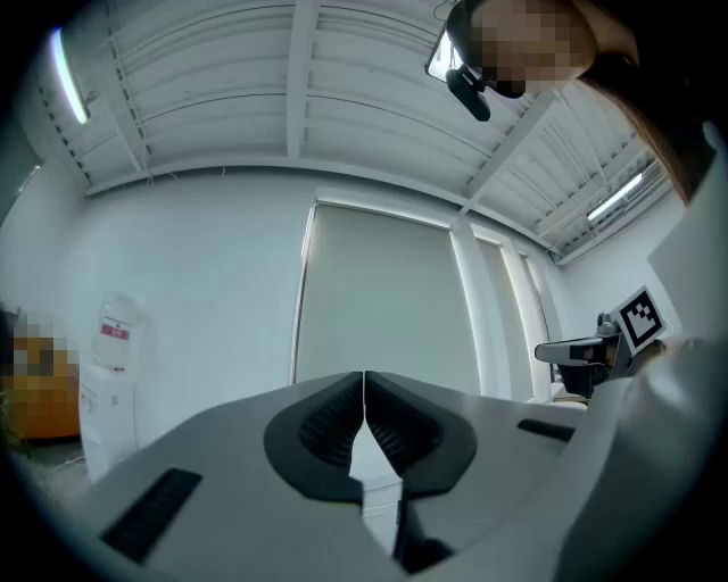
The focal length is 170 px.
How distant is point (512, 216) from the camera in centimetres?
203.4

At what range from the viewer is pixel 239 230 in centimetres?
111.3

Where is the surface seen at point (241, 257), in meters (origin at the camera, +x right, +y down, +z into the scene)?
(-0.844, -0.226, 1.044)

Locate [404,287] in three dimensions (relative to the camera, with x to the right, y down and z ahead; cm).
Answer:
(36.7, -2.4, 148.8)

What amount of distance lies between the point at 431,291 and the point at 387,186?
1225mm

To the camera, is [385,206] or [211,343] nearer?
[211,343]

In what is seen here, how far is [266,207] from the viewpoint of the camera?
1.25 m

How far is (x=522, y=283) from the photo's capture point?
187.3cm

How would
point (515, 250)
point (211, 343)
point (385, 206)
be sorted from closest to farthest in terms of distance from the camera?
point (211, 343) < point (385, 206) < point (515, 250)

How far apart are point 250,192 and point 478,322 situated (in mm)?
2492

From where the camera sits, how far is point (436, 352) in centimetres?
132.1

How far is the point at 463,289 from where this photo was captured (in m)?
1.68

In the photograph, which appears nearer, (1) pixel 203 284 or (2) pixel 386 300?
(1) pixel 203 284

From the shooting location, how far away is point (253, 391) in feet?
2.56

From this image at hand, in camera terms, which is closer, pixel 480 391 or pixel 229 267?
pixel 229 267

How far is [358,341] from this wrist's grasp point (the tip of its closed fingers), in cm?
114.2

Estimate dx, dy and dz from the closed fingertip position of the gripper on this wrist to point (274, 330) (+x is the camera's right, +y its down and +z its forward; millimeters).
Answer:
(-529, 187, 827)

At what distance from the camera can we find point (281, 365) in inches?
34.45

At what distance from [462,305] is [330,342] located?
4.356 feet

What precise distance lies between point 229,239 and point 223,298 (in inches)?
18.61

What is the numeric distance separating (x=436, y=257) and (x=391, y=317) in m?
0.90

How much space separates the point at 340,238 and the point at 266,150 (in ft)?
3.77

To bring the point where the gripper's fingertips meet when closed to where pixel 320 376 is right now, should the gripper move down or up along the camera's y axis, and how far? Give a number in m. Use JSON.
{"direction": "down", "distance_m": 0.525}

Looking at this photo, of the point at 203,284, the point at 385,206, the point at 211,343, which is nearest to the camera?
the point at 211,343

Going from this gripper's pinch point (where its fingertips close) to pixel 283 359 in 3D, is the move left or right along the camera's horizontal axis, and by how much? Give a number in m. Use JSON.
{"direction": "left", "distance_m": 0.459}

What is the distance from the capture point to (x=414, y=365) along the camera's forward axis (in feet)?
4.06

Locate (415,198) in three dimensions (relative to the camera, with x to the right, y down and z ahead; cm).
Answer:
(60.0, -104.0, 176.6)
